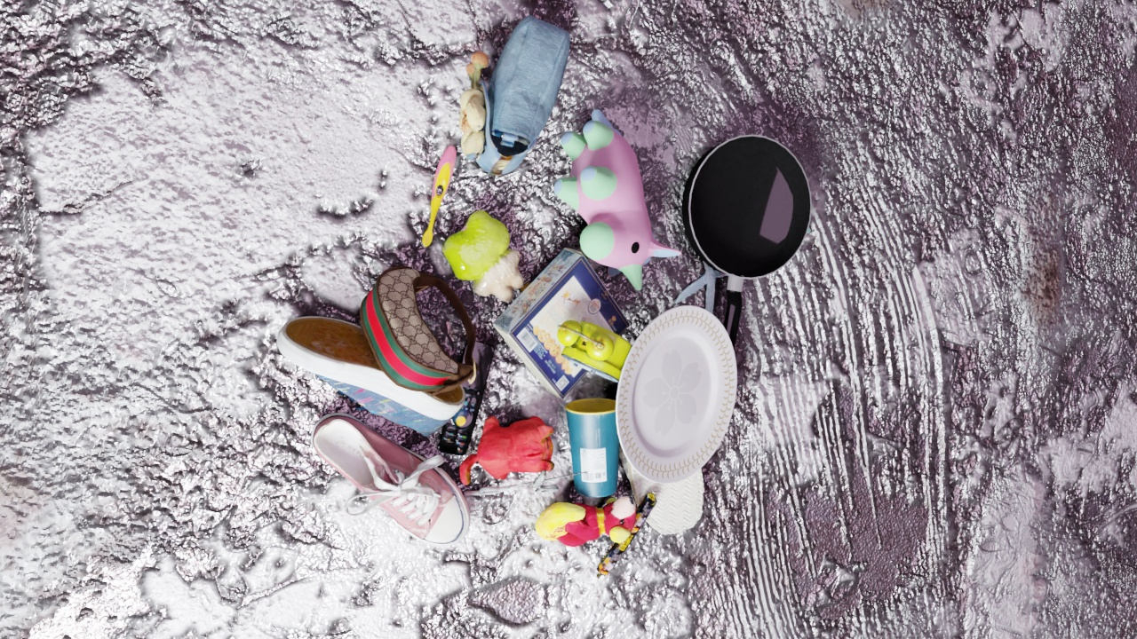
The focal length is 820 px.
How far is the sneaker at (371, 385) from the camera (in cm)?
99.9
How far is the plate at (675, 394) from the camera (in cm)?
110.1
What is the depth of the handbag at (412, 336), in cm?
99.5
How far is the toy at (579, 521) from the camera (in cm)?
110.8
